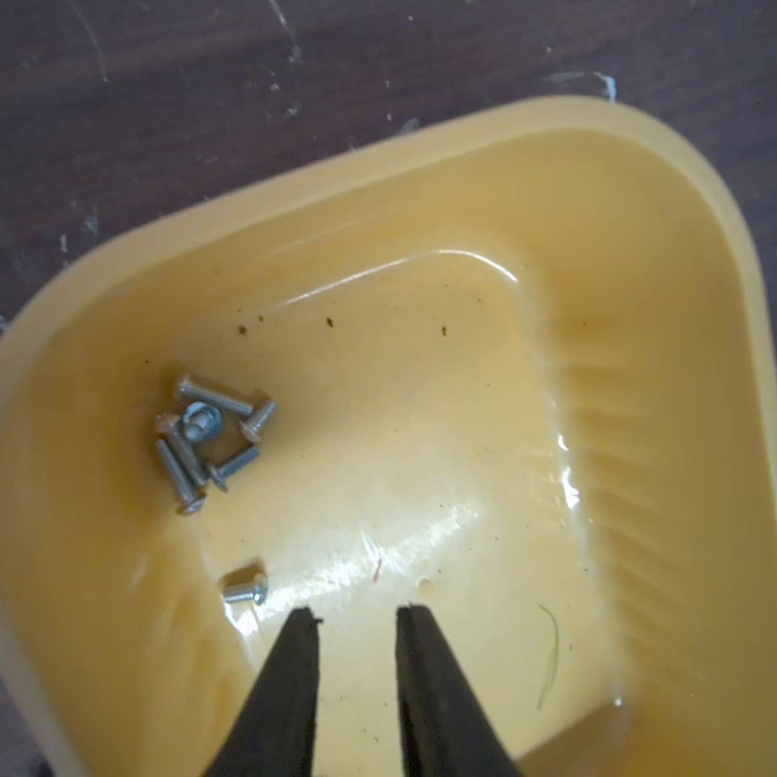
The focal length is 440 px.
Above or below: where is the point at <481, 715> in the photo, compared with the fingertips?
below
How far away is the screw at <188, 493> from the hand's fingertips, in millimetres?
66 mm
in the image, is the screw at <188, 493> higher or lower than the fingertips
higher
